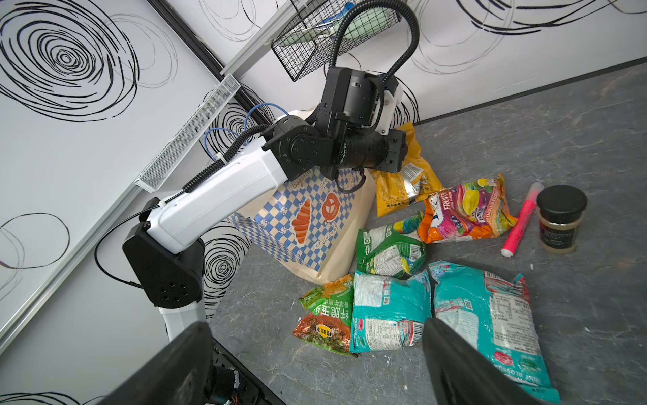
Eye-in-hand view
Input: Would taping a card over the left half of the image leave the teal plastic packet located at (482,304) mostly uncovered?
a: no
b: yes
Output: b
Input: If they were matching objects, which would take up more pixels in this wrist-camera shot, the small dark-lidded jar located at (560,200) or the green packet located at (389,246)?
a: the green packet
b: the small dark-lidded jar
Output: b
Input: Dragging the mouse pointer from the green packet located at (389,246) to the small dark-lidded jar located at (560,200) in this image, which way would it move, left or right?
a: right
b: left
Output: a
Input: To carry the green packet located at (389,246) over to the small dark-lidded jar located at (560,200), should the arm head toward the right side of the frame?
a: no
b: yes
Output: b
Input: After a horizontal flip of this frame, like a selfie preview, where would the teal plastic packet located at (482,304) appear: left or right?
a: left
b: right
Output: a
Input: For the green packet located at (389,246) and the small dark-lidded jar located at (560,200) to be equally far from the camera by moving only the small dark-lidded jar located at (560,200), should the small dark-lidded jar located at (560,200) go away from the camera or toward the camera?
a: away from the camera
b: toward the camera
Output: a
